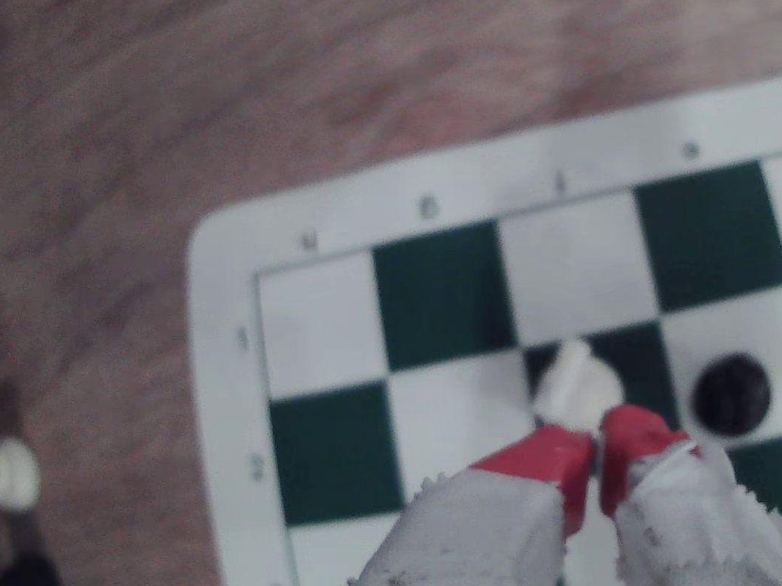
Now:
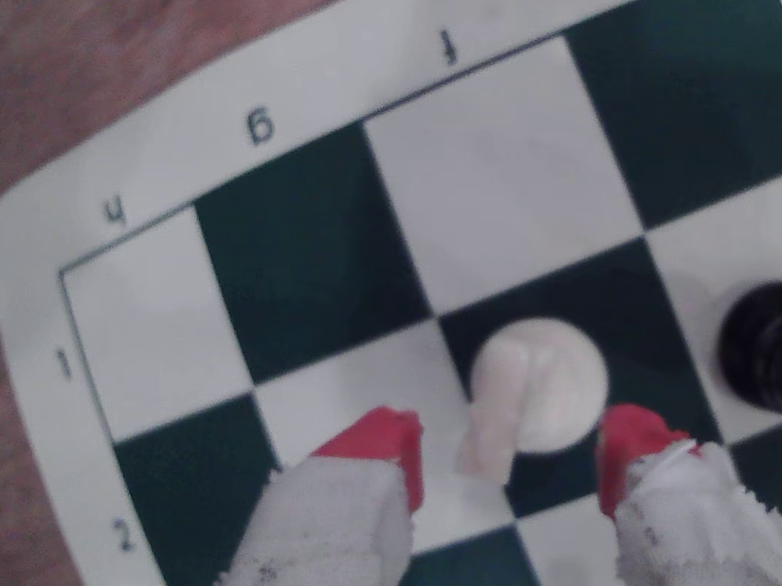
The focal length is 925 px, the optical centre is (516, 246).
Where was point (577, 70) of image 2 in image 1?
[636, 213]
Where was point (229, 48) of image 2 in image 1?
[414, 154]
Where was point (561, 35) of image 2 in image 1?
[630, 190]
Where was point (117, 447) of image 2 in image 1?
[272, 403]
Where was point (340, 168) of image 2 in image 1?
[478, 245]
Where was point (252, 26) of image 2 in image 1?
[433, 143]
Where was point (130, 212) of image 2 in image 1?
[322, 245]
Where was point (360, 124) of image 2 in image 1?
[496, 221]
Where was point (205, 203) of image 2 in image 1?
[380, 251]
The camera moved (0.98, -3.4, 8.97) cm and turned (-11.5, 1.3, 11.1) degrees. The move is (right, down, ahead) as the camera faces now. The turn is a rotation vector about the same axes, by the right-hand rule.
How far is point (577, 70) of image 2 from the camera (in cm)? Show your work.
Same point in image 1: (636, 213)
Lens distortion: small
Without the rotation = (636, 213) rotated by (11.5, -1.3, -11.1) degrees = (591, 3)
Disparity in y = 3 - 70 = -67 px
Pixels from centre = 3 - 246 = -243 px
Depth = (focal length × move down - pixels from centre × move ahead) / disparity = (925 × (-3.4) - (-243) × 8.97) / (-67) = (-3145 - (-2179.71)) / (-67) = -965.29 / (-67) = 14.4 cm
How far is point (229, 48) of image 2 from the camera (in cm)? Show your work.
Same point in image 1: (414, 154)
Lens distortion: too large to triangulate
Estimated depth ≈ 16.5 cm
